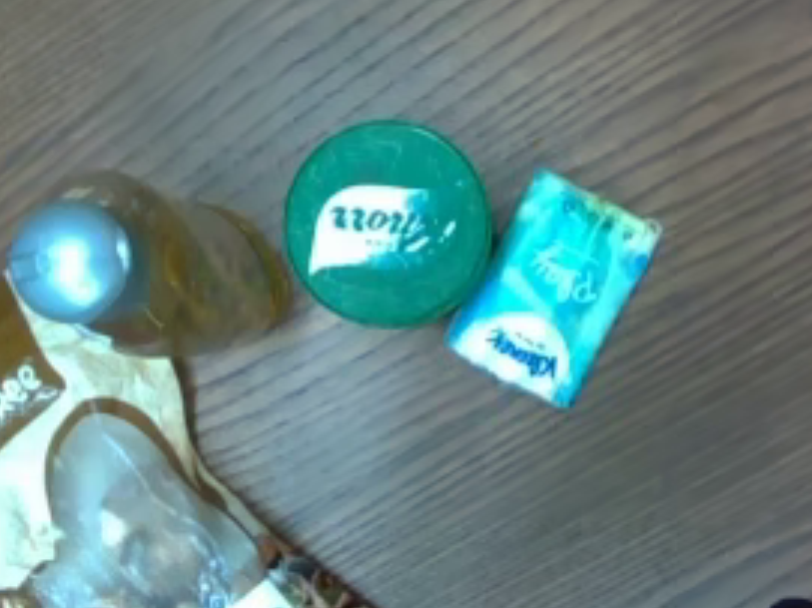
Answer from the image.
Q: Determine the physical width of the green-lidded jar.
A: Something like 6.3 cm.
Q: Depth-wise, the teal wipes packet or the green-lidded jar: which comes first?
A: Going with the green-lidded jar.
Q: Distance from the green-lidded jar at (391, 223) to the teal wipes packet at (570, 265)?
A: approx 8.7 cm
